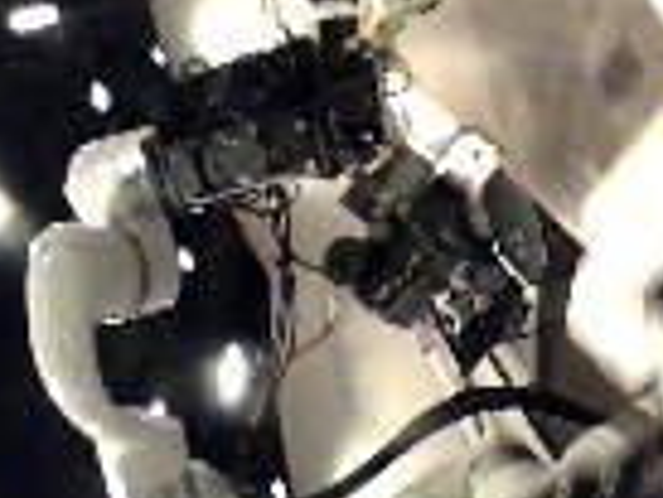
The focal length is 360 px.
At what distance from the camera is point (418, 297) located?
0.227 meters

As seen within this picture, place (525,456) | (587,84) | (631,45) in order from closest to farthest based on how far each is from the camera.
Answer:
(631,45), (587,84), (525,456)

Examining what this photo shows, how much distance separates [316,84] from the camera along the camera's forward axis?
0.666 ft

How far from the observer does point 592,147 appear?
0.267 meters

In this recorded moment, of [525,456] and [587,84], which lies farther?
[525,456]

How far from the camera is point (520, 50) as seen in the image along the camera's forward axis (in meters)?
0.325

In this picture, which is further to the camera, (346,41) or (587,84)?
(587,84)

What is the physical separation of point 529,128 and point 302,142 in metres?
0.306

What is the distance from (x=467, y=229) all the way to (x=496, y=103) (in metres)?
1.352

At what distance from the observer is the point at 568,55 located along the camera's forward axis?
248 millimetres

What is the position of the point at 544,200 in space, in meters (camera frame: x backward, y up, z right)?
(-0.403, 0.055, 0.264)

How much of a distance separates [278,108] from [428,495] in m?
0.410

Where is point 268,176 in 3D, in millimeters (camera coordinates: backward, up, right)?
(-224, 42, -39)

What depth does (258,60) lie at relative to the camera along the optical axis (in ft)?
0.661

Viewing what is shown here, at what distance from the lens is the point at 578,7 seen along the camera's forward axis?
0.207 m

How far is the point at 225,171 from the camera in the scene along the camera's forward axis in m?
0.221

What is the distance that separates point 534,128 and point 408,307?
28.5 cm

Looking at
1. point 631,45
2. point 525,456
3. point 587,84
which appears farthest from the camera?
point 525,456

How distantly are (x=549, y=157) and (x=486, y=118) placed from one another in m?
0.166

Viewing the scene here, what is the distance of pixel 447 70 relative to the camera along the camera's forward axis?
571 millimetres

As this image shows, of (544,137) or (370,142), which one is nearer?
(370,142)

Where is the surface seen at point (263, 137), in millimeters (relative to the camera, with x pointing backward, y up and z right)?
(-209, 61, -41)

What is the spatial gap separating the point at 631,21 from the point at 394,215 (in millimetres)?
222
